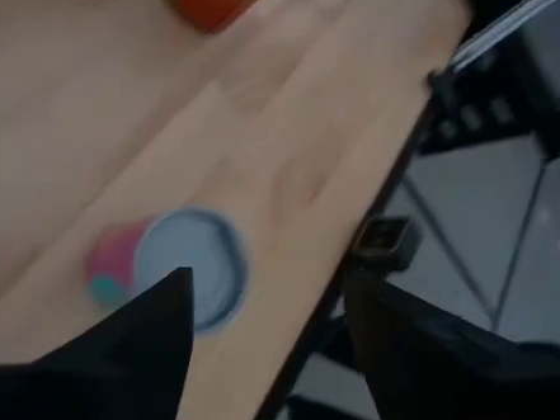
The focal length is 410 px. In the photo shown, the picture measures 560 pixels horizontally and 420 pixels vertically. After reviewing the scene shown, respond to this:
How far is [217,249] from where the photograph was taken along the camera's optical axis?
213mm

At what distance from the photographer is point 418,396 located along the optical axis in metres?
0.074

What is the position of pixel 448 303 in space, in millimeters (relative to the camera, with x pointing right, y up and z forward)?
(827, -465, 2108)

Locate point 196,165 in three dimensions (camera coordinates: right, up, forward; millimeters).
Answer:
(-62, 33, 299)

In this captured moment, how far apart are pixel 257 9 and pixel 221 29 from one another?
2.08 inches

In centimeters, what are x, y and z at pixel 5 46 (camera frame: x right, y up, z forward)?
(-15.9, 9.6, 22.4)

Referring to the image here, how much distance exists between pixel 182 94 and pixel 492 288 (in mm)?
2494

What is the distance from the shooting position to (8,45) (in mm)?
225

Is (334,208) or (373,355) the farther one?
(334,208)

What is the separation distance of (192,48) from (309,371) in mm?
278

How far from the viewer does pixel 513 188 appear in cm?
269.2

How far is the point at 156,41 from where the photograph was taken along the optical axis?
288 millimetres

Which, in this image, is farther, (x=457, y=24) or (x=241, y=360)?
(x=457, y=24)

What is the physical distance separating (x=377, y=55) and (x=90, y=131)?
32.8 centimetres

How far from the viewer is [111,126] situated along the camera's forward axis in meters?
0.260

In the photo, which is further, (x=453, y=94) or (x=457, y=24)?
(x=457, y=24)

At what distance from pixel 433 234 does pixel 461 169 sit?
0.462 meters

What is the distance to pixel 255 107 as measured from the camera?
342mm

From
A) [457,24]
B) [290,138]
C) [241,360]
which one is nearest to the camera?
[241,360]

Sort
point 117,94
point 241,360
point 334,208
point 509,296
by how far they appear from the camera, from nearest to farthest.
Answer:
point 117,94
point 241,360
point 334,208
point 509,296

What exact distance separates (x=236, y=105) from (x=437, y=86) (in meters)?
0.301

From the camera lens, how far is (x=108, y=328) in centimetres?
6.7

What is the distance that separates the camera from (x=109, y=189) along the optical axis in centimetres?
25.6
